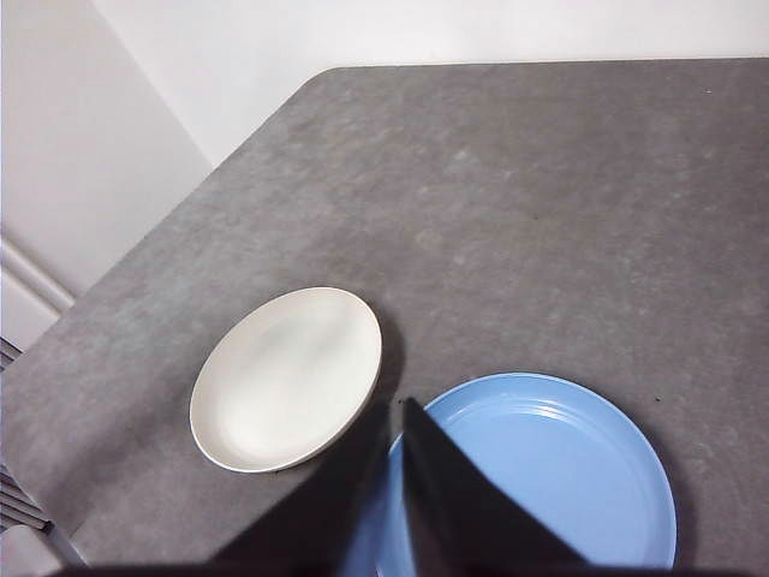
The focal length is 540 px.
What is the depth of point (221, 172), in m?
0.88
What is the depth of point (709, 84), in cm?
60.2
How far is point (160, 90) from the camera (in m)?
1.41
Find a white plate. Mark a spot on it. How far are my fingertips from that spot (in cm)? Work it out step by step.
Where the fingertips would meet: at (398, 416), depth ≈ 12.3 cm
White plate: at (290, 376), depth ≈ 53.6 cm
Forward = object depth - fingertip depth = 53.6 - 12.3 = 41.3 cm
Right of the fingertips ≈ -10.4 cm
Down from the fingertips ≈ 6.0 cm
Total distance = sqrt(forward^2 + right^2 + down^2) = sqrt(41.3^2 + (-10.4)^2 + 6.0^2) = 43.0 cm
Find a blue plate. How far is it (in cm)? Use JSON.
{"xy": [553, 470], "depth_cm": 38.8}
